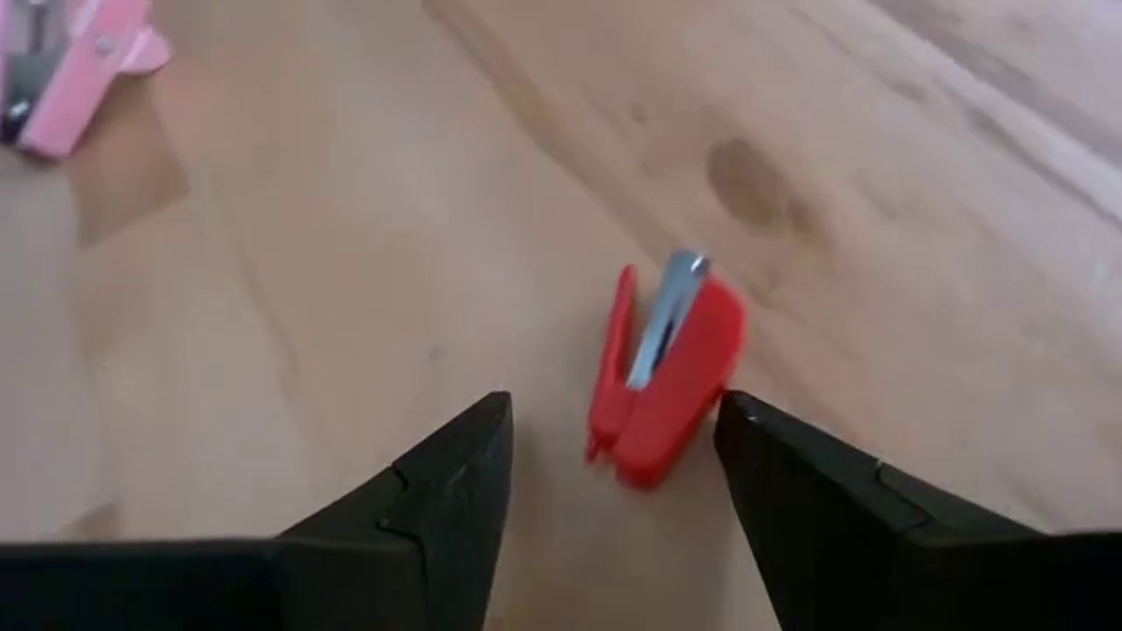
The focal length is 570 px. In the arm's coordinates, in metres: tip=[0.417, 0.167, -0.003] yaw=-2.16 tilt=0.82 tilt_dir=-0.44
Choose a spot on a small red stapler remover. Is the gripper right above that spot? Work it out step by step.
Small red stapler remover: at (656, 395)
Where the gripper would land: (623, 413)
Offset right in the image: about 0.007 m
Offset up in the image: about 0.001 m
Image right, in the arm's axes = (cos(yaw), sin(yaw)) = (cos(-2.16), sin(-2.16)) = (-0.556, -0.831)
Image up, in the arm's axes = (-sin(yaw), cos(yaw)) = (0.831, -0.556)
Move = offset right * image right + offset up * image up = 0.007 * (-0.556, -0.831) + 0.001 * (0.831, -0.556) = (-0.003, -0.006) m
Target = tip + move = (0.417, 0.167) + (-0.003, -0.006) = (0.414, 0.161) m
Length of the move = sqrt((-0.003)^2 + (-0.006)^2) = 0.007 m
Lined up (within 0.02 m)? 0.007 < 0.02, so yes
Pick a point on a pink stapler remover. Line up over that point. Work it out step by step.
Pink stapler remover: at (79, 41)
Where the gripper would land: (623, 413)
Offset right in the image: about -0.143 m
Offset up in the image: about 0.103 m
Image right, in the arm's axes = (cos(yaw), sin(yaw)) = (cos(-2.16), sin(-2.16)) = (-0.556, -0.831)
Image up, in the arm's axes = (-sin(yaw), cos(yaw)) = (0.831, -0.556)
Move = offset right * image right + offset up * image up = -0.143 * (-0.556, -0.831) + 0.103 * (0.831, -0.556) = (0.165, 0.062) m
Target = tip + move = (0.417, 0.167) + (0.165, 0.062) = (0.582, 0.229) m
Length of the move = sqrt(0.165^2 + 0.062^2) = 0.176 m
Lined up before the move (within 0.02 m)? 0.176 >= 0.02, so no
